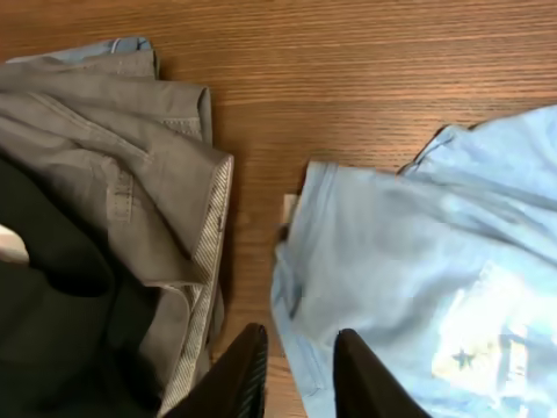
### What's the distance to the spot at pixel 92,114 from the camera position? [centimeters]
~25.0 cm

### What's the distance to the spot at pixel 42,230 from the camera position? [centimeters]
~23.3 cm

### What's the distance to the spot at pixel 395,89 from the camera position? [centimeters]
~28.0 cm

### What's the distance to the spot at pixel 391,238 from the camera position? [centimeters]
~26.9 cm

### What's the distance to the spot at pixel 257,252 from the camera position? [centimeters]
~31.4 cm

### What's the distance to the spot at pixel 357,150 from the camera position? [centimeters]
~29.0 cm

